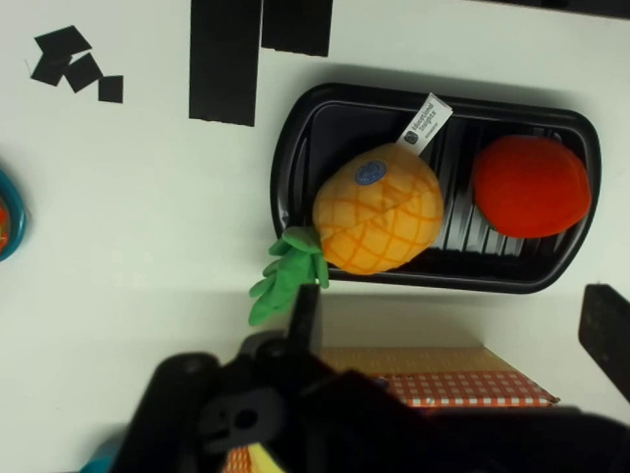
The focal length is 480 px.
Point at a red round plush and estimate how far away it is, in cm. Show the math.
Position in the image: (530, 186)
Opposite edges: (473, 186), (589, 186)
Span in pixels = 589 - 473 = 116 px
True span: about 7.9 cm
Depth = focal length * true span / span in pixels = 480 * 7.9 / 116 = 32.7 cm
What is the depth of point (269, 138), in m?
0.384
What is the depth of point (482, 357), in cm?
44.4
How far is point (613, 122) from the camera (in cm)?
39.2
